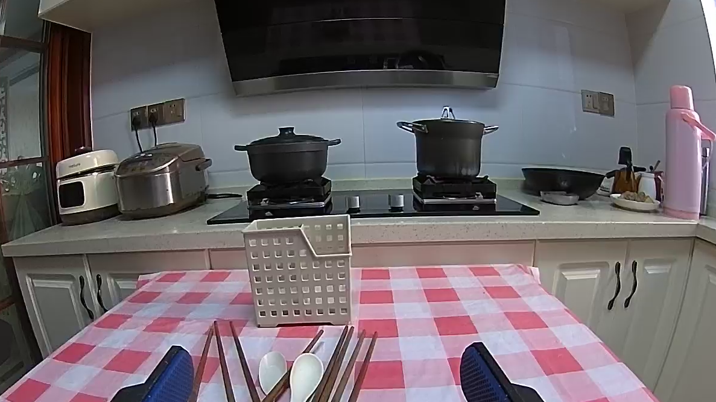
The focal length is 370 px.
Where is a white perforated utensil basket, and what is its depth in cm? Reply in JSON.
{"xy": [300, 260], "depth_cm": 51.0}
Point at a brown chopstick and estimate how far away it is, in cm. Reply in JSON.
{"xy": [353, 396], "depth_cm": 37.5}
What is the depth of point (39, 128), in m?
1.192
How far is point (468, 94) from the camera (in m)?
1.201
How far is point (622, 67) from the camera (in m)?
1.056
